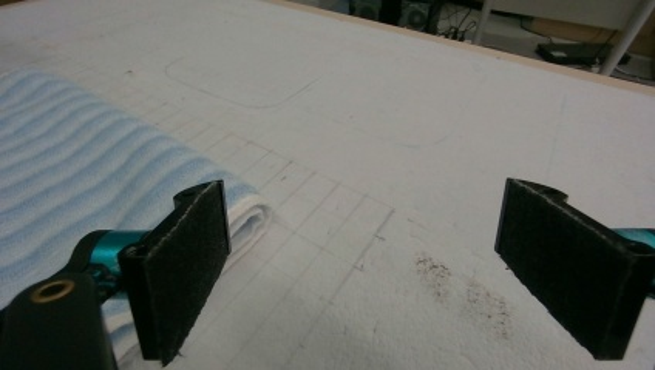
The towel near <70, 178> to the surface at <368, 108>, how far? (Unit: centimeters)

Just about 21.9 centimeters.

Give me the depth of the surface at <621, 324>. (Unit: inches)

Looks like 2.5 inches.

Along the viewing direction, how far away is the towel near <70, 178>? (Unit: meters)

Maybe 0.212 meters.

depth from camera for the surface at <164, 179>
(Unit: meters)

The surface at <164, 179> sits about 0.190 meters away.

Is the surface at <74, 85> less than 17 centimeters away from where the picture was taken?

no

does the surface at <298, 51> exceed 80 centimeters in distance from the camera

no

